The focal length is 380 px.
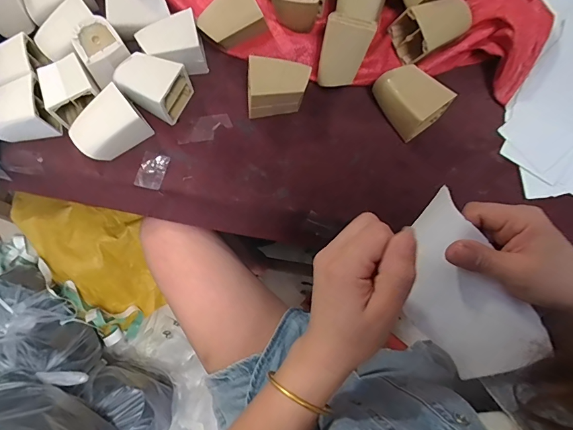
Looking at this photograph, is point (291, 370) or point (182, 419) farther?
point (182, 419)

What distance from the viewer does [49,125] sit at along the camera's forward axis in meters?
0.431

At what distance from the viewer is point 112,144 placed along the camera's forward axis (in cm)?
43.4

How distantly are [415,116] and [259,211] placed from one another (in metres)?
0.209

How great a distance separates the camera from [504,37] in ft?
1.529

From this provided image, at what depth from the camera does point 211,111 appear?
0.490m

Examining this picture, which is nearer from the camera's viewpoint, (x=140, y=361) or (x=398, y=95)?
(x=398, y=95)

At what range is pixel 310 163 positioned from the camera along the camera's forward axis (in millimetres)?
483

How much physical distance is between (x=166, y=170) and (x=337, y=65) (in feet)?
0.788

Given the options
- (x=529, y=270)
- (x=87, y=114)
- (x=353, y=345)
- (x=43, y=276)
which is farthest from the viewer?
(x=43, y=276)

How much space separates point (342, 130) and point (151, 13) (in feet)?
0.904

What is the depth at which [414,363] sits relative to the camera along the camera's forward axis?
1.622 ft

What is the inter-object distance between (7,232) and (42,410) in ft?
2.031

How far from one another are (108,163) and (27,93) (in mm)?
116

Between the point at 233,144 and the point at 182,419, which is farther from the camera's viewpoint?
the point at 182,419

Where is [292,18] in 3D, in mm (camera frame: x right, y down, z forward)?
(6, -242, 472)

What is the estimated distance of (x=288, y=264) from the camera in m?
0.975

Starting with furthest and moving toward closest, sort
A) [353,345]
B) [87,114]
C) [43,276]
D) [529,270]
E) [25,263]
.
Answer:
[25,263] > [43,276] > [87,114] > [529,270] > [353,345]

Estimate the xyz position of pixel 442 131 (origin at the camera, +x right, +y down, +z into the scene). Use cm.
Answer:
(19.2, -10.4, 49.3)

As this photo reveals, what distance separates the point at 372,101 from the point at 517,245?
0.872 ft

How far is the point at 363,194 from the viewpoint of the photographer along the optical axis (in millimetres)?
474

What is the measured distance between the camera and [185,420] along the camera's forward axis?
3.303ft

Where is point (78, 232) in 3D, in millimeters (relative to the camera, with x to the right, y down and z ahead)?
(-545, 46, 954)
